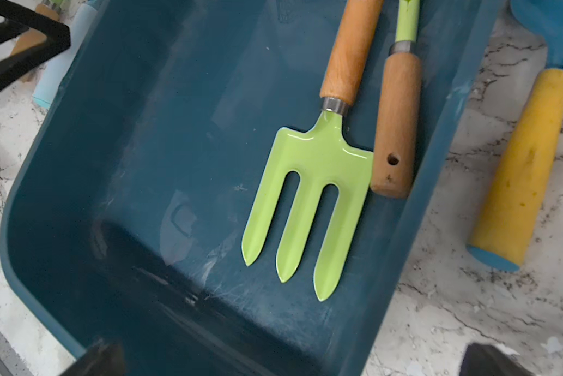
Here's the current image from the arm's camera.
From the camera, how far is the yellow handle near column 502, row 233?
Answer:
17.6 cm.
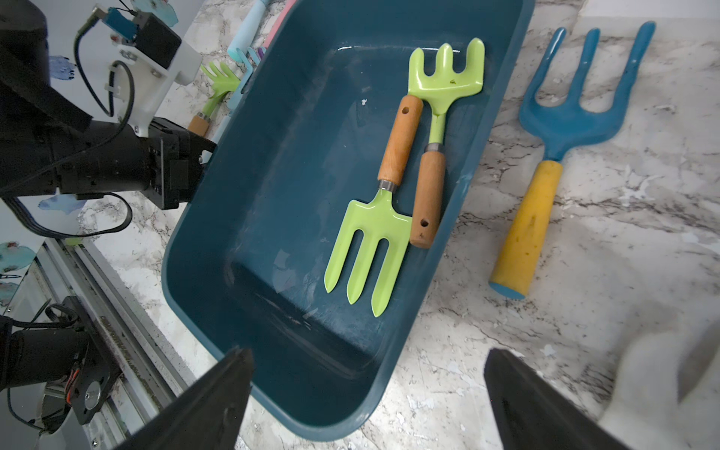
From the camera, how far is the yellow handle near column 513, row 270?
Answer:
17.7 cm.
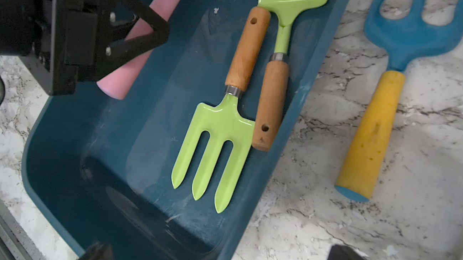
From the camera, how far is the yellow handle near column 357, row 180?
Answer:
17.7 cm.
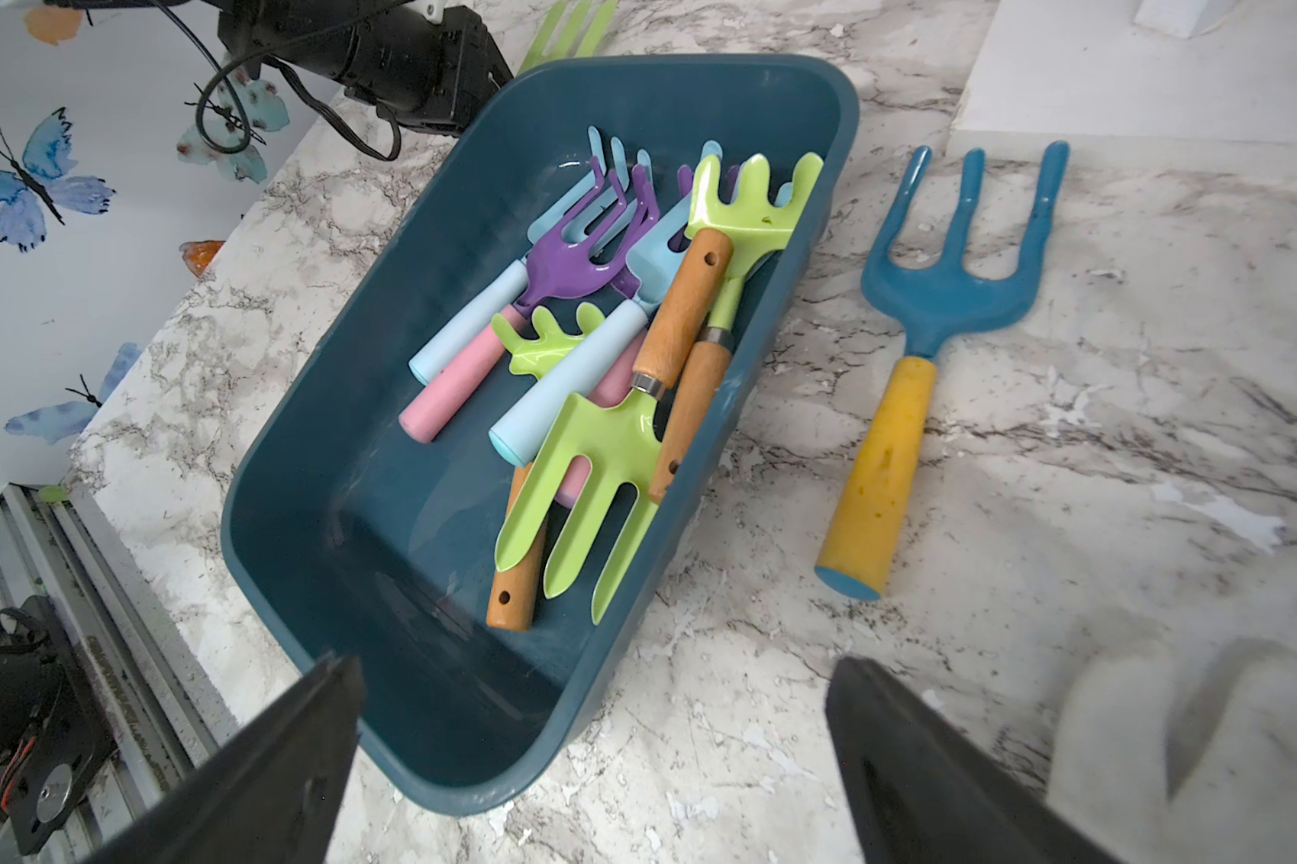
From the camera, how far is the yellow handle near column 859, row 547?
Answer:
20.1 cm.
